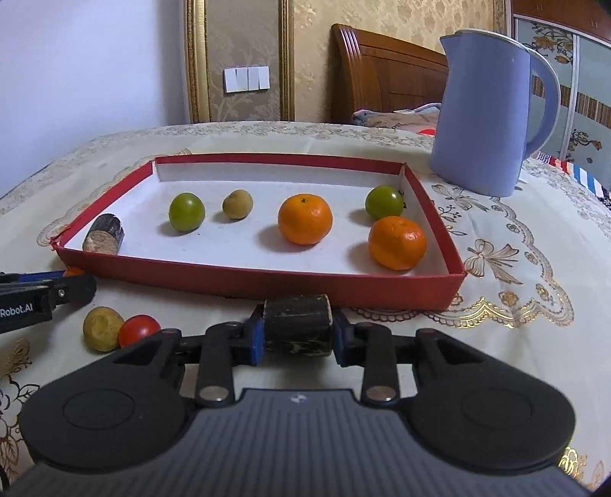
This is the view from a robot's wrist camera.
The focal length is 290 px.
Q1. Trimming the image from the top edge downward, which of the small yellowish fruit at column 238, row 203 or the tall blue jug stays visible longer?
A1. the small yellowish fruit

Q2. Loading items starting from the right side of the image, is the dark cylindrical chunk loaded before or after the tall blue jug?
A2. after

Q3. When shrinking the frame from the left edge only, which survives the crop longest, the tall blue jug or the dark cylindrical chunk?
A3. the tall blue jug

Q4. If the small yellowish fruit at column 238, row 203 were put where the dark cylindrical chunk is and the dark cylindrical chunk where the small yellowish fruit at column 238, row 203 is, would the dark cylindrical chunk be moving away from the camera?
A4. yes

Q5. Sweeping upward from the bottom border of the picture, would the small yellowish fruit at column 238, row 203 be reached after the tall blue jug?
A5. no

